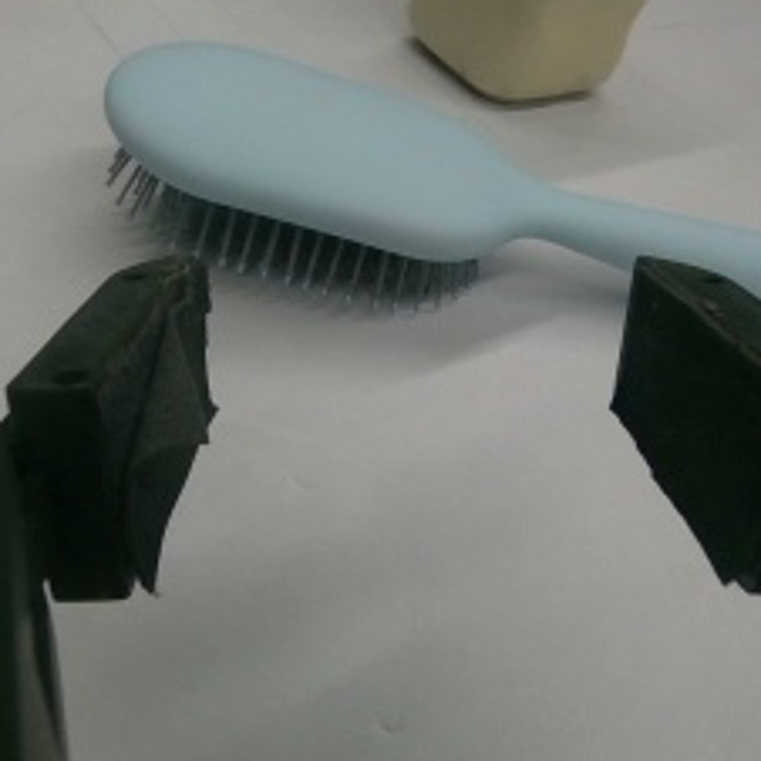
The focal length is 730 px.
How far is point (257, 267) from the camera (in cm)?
21.7
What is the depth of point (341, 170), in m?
0.19
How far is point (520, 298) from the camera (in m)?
0.23
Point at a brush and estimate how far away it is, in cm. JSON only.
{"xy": [372, 163], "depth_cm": 19.8}
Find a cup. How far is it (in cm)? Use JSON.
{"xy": [530, 21], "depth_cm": 28.8}
